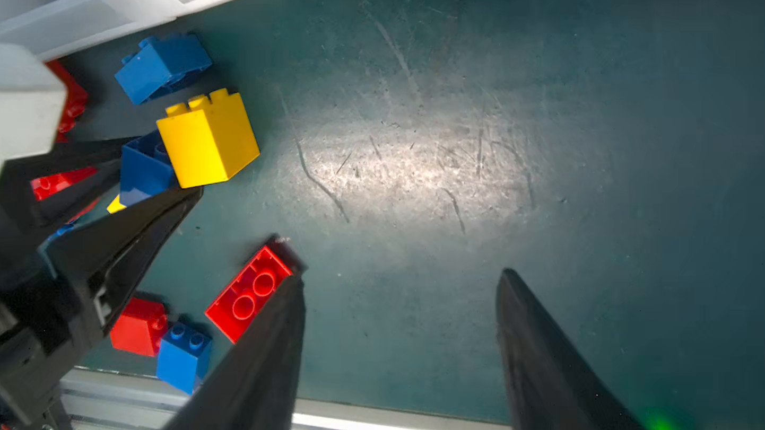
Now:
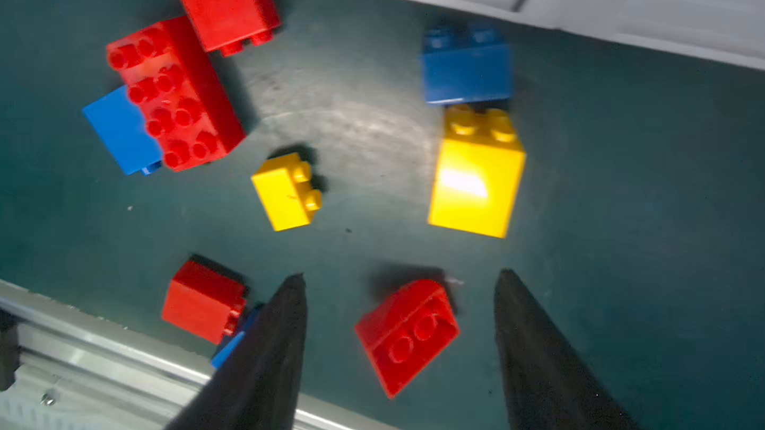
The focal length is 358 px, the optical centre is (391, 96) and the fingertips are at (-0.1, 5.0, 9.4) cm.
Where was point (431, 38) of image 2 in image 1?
[122, 60]
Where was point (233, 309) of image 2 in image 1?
[154, 323]
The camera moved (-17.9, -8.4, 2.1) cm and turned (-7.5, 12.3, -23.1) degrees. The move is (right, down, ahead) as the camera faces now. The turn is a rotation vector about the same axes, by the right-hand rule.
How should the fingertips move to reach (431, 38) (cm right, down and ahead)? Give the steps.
Match in image 1: (122, 60)
Lens distortion: small
Without the rotation = (122, 60) rotated by (7.5, -12.3, 23.1) degrees = (20, -151)
Disparity in x = 20 − 431 = -411 px
Pixels from centre = 20 − 391 = -371 px
Depth = (focal length × move right − pixels from centre × move ahead) / disparity = (358 × (-17.9) − (-371) × 2.1) / (-411) = (-6408.2 − (-779.1)) / (-411) = -5629.1 / (-411) = 13.7 cm
Right of the camera ≈ 1.6 cm
Down from the camera ≈ -2.0 cm
From the fingertips = (right, down, depth) − fingertips = (1.6, -2.0, 13.7) − (-0.1, 5.0, 9.4) = (1.7, -7.0, 4.3) cm
Is that point where the fingertips would close? no
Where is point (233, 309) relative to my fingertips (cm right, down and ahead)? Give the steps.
Match in image 1: (154, 323)
Lens distortion: small
Without the rotation = (154, 323) rotated by (7.5, -12.3, 23.1) degrees = (-34, 163)
Disparity in x = -34 − 233 = -267 px
Pixels from centre = -34 − 391 = -425 px
Depth = (focal length × move right − pixels from centre × move ahead) / disparity = (358 × (-17.9) − (-425) × 2.1) / (-267) = (-6408.2 − (-892.5)) / (-267) = -5515.7 / (-267) = 20.7 cm
Right of the camera ≈ -9.1 cm
Down from the camera ≈ 11.6 cm
From the fingertips = (right, down, depth) − fingertips = (-9.1, 11.6, 20.7) − (-0.1, 5.0, 9.4) = (-9.0, 6.6, 11.3) cm
Is that point where the fingertips would close? no
